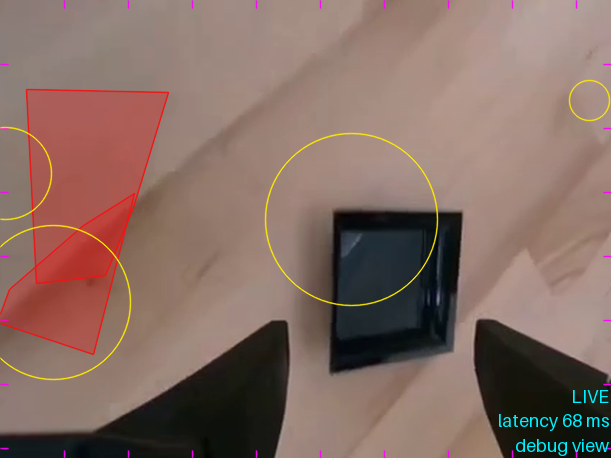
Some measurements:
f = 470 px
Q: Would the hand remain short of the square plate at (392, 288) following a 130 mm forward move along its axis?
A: no
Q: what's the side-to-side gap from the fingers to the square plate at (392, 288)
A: The lateral move that lines the hand up with the square plate at (392, 288) is 11 mm right.
